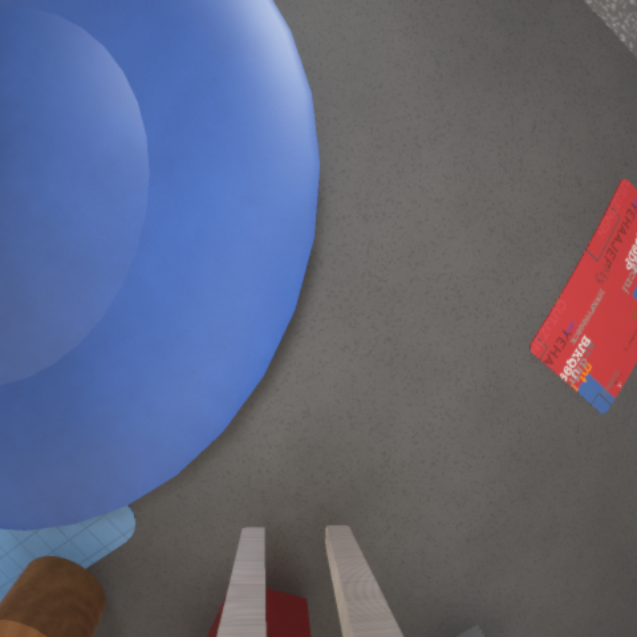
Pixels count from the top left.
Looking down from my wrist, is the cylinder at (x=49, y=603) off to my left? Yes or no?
Yes.
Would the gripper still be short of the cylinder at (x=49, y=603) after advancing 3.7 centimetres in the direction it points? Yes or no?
No.
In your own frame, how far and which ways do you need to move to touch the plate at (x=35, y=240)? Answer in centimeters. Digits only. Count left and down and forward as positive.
[9.1, -8.5, 4.3]
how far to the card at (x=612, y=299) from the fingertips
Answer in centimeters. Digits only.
15.6
